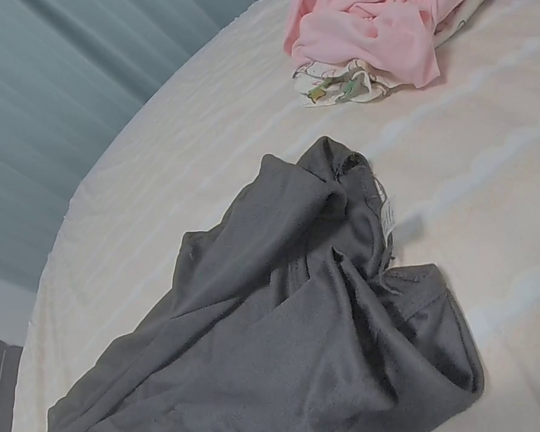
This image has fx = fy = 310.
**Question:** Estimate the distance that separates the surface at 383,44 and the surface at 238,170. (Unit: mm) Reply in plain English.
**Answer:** Around 198 millimetres, point to point.

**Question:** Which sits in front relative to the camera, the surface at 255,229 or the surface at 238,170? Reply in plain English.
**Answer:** the surface at 255,229

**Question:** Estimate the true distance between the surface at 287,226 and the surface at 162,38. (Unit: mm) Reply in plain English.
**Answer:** I get 1509 millimetres.

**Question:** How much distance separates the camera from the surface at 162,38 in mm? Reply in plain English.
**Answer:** Approximately 1382 millimetres.

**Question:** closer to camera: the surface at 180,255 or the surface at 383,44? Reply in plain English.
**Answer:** The surface at 383,44 is closest.

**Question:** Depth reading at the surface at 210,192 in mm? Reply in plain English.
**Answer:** Roughly 379 millimetres from the viewpoint.

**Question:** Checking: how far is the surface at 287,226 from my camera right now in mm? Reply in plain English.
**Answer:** I'd estimate 211 millimetres.

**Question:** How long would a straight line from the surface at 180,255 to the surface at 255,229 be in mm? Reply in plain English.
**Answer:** About 102 millimetres.

